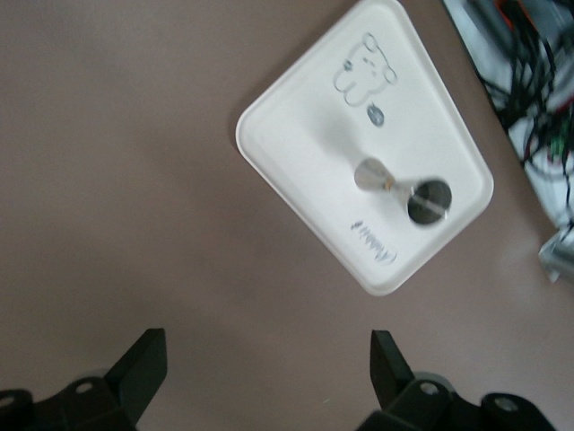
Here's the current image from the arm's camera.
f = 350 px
### Tell me the sideways distance I'd have to cover to line up with the shiny metal jigger at (427, 197).
Right 13.5 cm.

### After going 40 cm forward, am I still short of the shiny metal jigger at (427, 197)? Reply YES or NO.
NO.

